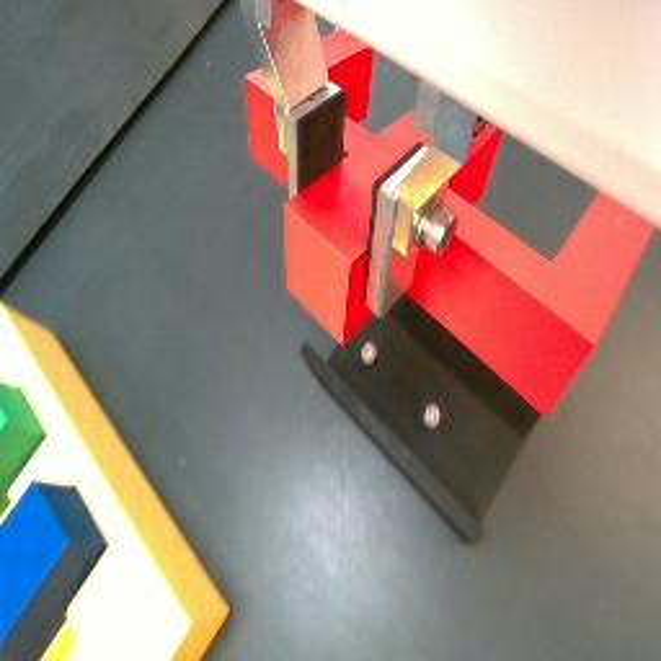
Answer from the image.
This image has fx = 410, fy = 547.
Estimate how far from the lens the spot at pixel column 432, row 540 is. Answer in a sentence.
The spot at pixel column 432, row 540 appears at a camera distance of 241 mm.
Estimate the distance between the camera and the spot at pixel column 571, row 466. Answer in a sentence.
Seen from the camera, the spot at pixel column 571, row 466 lies at a depth of 237 mm.
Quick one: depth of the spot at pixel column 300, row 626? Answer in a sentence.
The camera is separated from the spot at pixel column 300, row 626 by 243 mm.
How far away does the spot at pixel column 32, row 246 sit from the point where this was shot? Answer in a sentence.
In camera coordinates, the spot at pixel column 32, row 246 has a depth of 377 mm.
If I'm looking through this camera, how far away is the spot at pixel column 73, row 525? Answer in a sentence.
The picture puts the spot at pixel column 73, row 525 at a depth of 212 mm.
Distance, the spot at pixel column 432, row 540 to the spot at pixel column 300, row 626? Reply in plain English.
Straight-line distance, the spot at pixel column 432, row 540 to the spot at pixel column 300, row 626: 88 mm.
